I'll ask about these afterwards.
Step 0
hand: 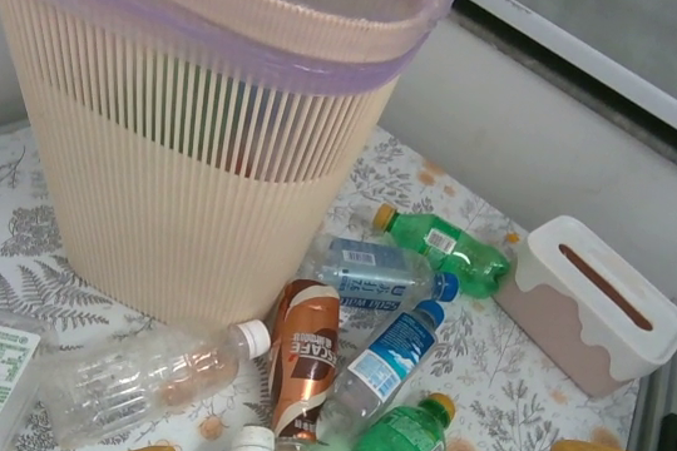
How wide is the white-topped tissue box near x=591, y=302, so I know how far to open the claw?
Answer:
roughly 19.0 centimetres
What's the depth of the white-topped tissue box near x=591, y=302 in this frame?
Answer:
roughly 50.7 centimetres
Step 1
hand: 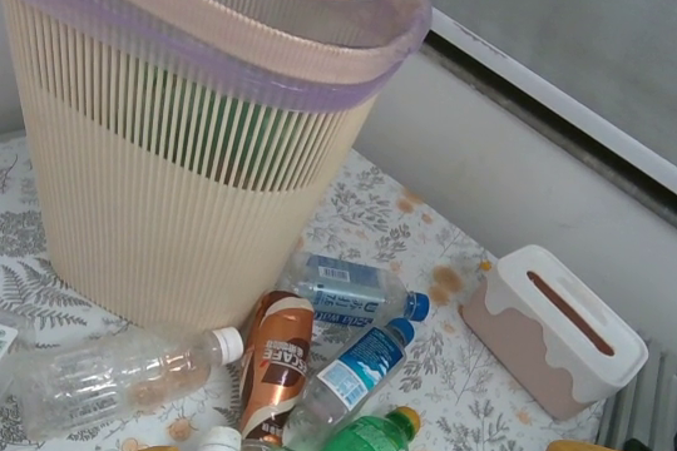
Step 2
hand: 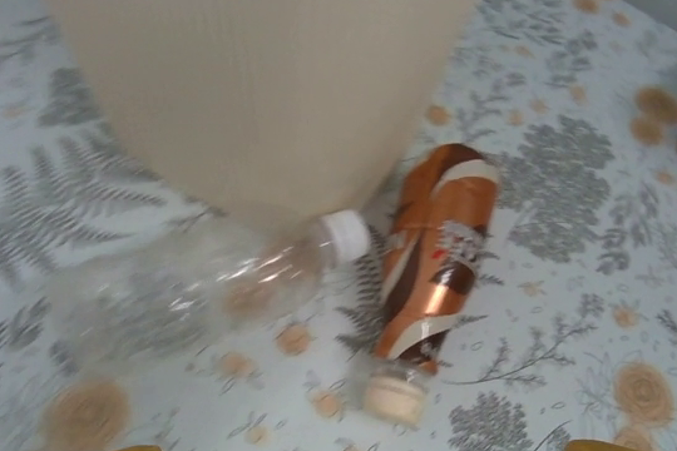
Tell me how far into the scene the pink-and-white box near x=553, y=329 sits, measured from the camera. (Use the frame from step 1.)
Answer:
roughly 52.7 centimetres
